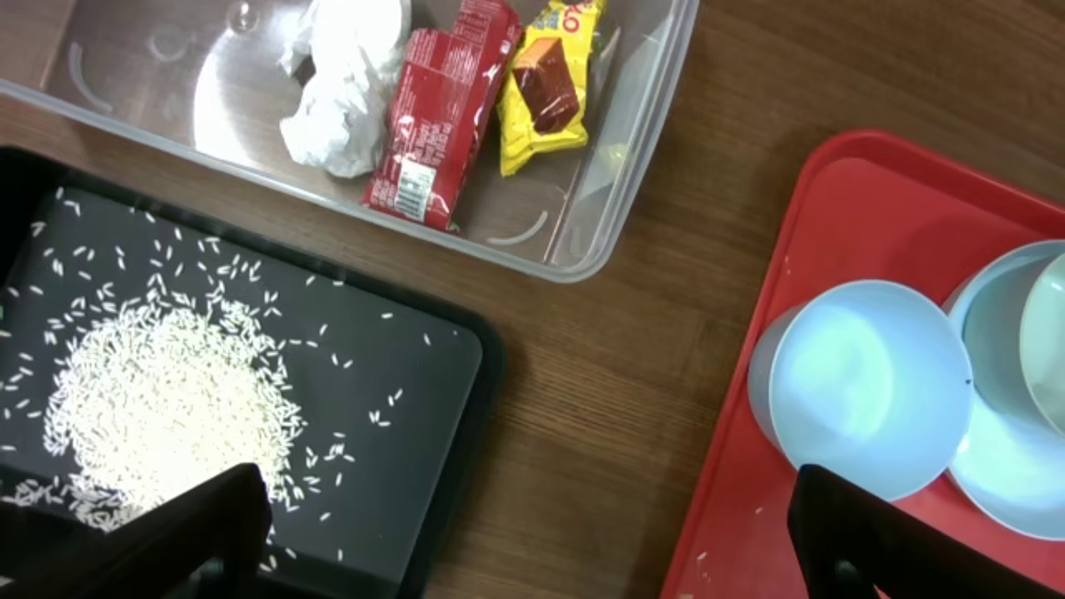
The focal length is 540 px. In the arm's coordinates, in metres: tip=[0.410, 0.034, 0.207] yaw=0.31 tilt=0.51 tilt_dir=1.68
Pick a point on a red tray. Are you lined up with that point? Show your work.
Red tray: pixel (904, 218)
Where the gripper would land: (489, 378)
Offset right in the picture ≈ 0.262 m
Offset up in the picture ≈ 0.100 m
Picture right, in the arm's axes = (cos(yaw), sin(yaw)) = (cos(0.31), sin(0.31)) = (0.952, 0.305)
Picture up, in the arm's axes = (-sin(yaw), cos(yaw)) = (-0.305, 0.952)
Move = offset right · picture right + offset up · picture up = 0.262 · (0.952, 0.305) + 0.100 · (-0.305, 0.952) = (0.219, 0.175) m
Goal = tip + move = (0.410, 0.034) + (0.219, 0.175) = (0.629, 0.209) m
Length of the move = √(0.219² + 0.175²) = 0.280 m
Lined up (within 0.02 m)? 0.280 ≥ 0.02, so no
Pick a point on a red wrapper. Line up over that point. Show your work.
Red wrapper: pixel (456, 60)
Where the gripper would land: (489, 378)
Offset right in the picture ≈ -0.019 m
Offset up in the picture ≈ 0.156 m
Picture right, in the arm's axes = (cos(yaw), sin(yaw)) = (cos(0.31), sin(0.31)) = (0.952, 0.305)
Picture up, in the arm's axes = (-sin(yaw), cos(yaw)) = (-0.305, 0.952)
Move = offset right · picture right + offset up · picture up = -0.019 · (0.952, 0.305) + 0.156 · (-0.305, 0.952) = (-0.066, 0.143) m
Goal = tip + move = (0.410, 0.034) + (-0.066, 0.143) = (0.344, 0.177) m
Length of the move = √((-0.066)² + 0.143²) = 0.157 m
Lined up before moving (within 0.02 m)? 0.157 ≥ 0.02, so no
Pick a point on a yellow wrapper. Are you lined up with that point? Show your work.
Yellow wrapper: pixel (544, 85)
Where the gripper would land: (489, 378)
Offset right in the picture ≈ 0.025 m
Offset up in the picture ≈ 0.151 m
Picture right, in the arm's axes = (cos(yaw), sin(yaw)) = (cos(0.31), sin(0.31)) = (0.952, 0.305)
Picture up, in the arm's axes = (-sin(yaw), cos(yaw)) = (-0.305, 0.952)
Move = offset right · picture right + offset up · picture up = 0.025 · (0.952, 0.305) + 0.151 · (-0.305, 0.952) = (-0.022, 0.151) m
Goal = tip + move = (0.410, 0.034) + (-0.022, 0.151) = (0.388, 0.185) m
Length of the move = √((-0.022)² + 0.151²) = 0.153 m
Lined up (within 0.02 m)? 0.153 ≥ 0.02, so no
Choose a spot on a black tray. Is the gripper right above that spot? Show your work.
Black tray: pixel (393, 501)
Where the gripper would land: (489, 378)
Offset right in the picture ≈ -0.051 m
Offset up in the picture ≈ -0.069 m
Picture right, in the arm's axes = (cos(yaw), sin(yaw)) = (cos(0.31), sin(0.31)) = (0.952, 0.305)
Picture up, in the arm's axes = (-sin(yaw), cos(yaw)) = (-0.305, 0.952)
Move = offset right · picture right + offset up · picture up = -0.051 · (0.952, 0.305) + (-0.069) · (-0.305, 0.952) = (-0.028, -0.081) m
Goal = tip + move = (0.410, 0.034) + (-0.028, -0.081) = (0.382, -0.047) m
Length of the move = √((-0.028)² + (-0.081)²) = 0.086 m
Lined up (within 0.02 m)? 0.086 ≥ 0.02, so no
